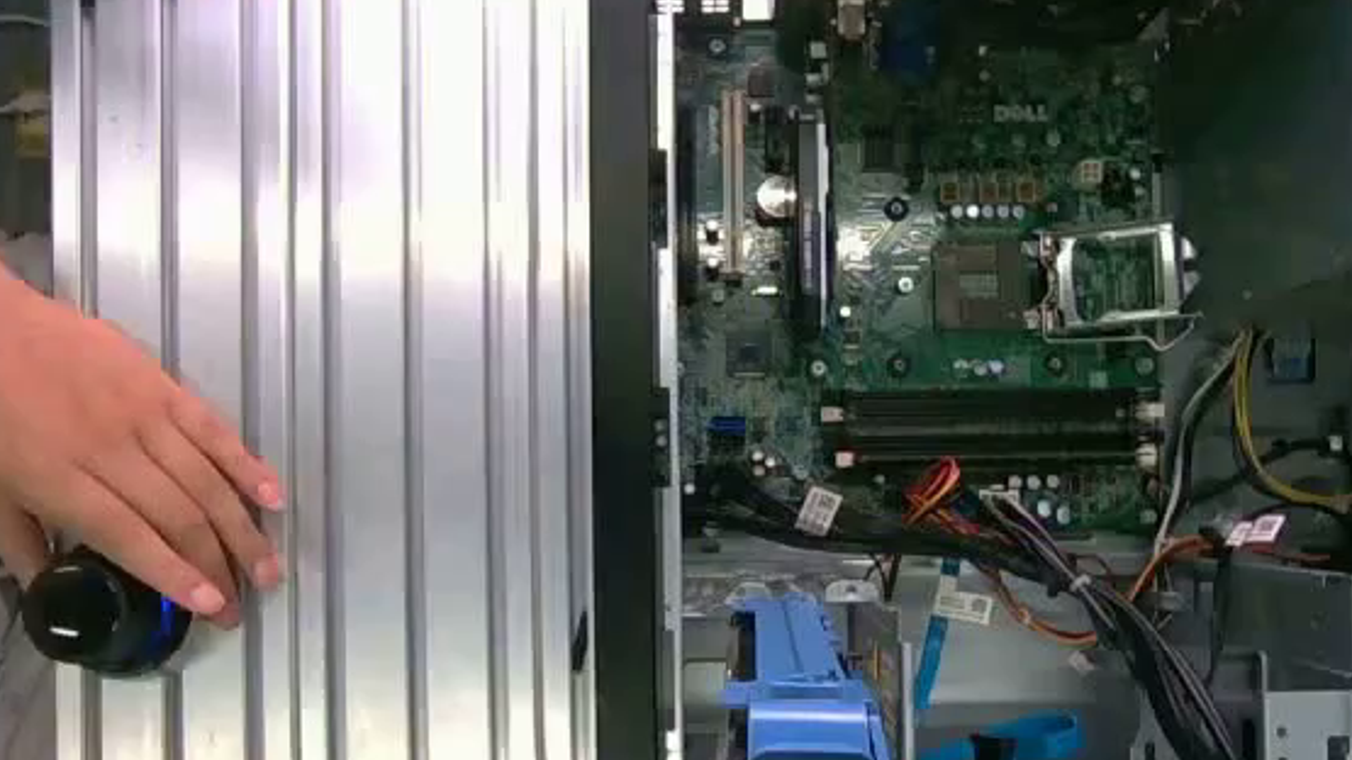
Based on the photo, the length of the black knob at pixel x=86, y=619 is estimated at 7 centimetres.
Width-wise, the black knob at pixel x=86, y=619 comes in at 4 centimetres.
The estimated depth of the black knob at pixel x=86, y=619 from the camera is 42 centimetres.
